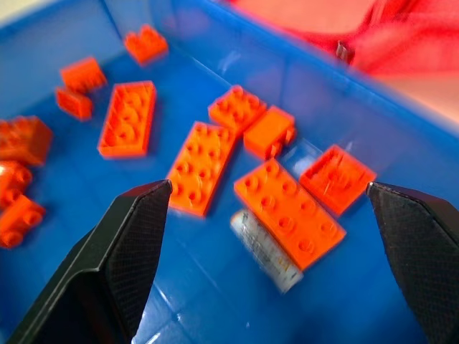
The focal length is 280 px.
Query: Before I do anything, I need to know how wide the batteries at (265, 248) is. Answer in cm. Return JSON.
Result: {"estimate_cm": 1.5}
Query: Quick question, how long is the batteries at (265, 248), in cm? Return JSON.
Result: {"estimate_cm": 4.9}
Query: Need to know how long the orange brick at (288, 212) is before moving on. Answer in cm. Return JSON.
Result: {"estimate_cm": 6.1}
